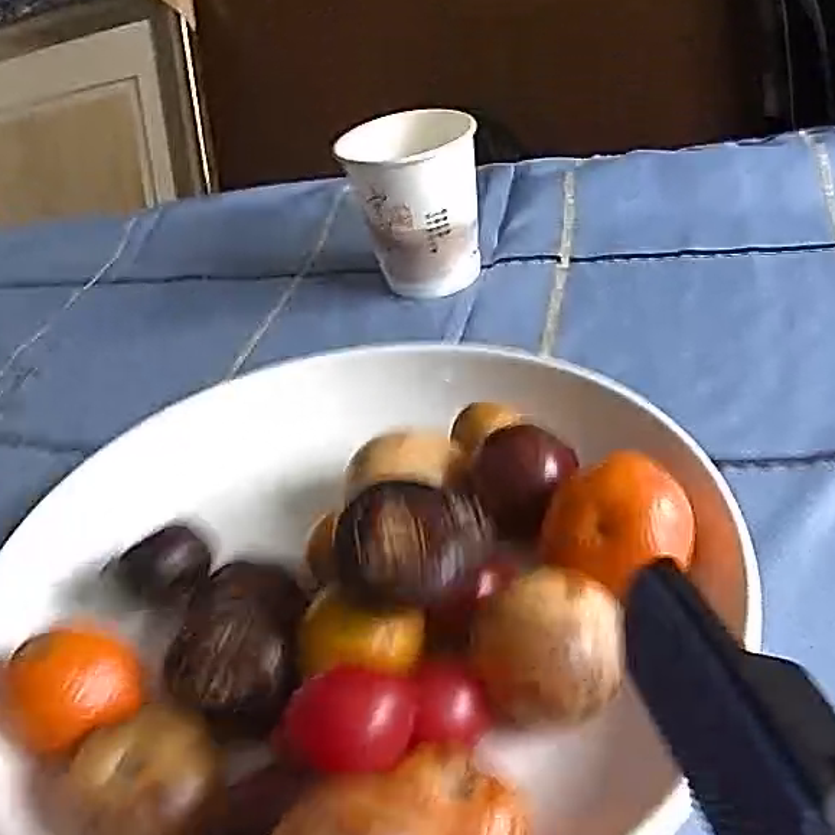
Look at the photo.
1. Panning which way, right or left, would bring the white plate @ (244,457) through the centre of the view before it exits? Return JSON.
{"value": "left"}
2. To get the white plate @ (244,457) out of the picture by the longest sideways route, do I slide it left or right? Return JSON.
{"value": "right"}
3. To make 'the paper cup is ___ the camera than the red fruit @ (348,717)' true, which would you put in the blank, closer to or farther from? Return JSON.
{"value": "farther from"}
